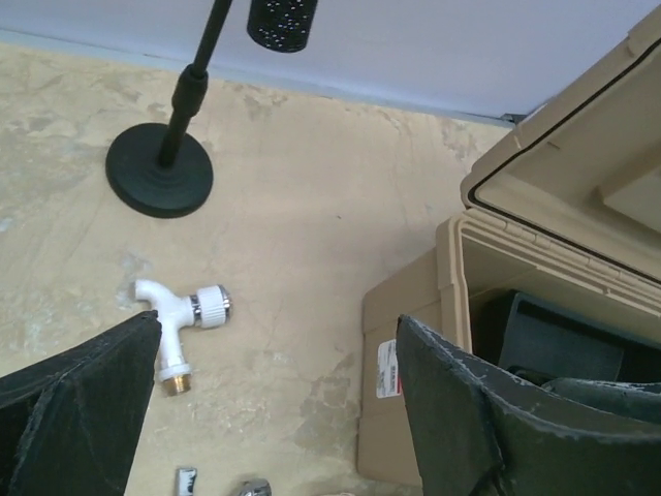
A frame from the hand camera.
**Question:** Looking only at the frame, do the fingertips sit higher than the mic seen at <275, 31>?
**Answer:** No.

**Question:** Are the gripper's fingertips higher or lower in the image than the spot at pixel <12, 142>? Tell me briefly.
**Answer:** In the image, the gripper's fingertips appear lower than the spot at pixel <12, 142>.

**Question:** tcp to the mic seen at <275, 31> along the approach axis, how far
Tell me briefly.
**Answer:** About 7.5 inches, forward only.

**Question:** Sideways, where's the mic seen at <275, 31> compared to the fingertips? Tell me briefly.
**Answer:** 0.3 inches to the left, more or less.

